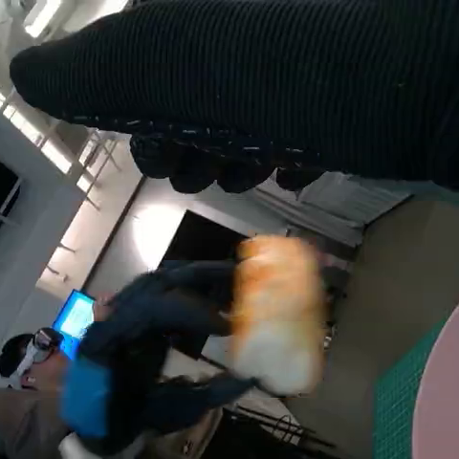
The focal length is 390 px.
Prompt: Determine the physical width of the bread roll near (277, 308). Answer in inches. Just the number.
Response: 1.6

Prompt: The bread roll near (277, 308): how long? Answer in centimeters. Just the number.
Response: 7.4

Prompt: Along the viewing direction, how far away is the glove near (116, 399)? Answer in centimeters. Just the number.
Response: 19.4

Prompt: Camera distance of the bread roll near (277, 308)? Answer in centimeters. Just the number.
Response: 17.4

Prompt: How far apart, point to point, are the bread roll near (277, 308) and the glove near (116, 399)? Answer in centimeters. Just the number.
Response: 9.4

